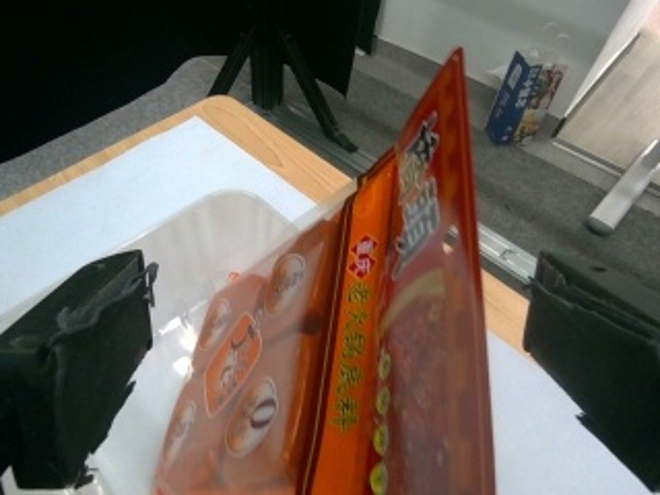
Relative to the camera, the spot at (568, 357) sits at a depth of 83 mm.
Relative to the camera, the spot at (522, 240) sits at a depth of 1278 mm.
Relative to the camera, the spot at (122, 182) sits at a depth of 414 mm.
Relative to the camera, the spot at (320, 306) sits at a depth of 198 mm.
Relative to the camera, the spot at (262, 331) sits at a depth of 231 mm.
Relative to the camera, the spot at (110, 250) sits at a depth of 365 mm.
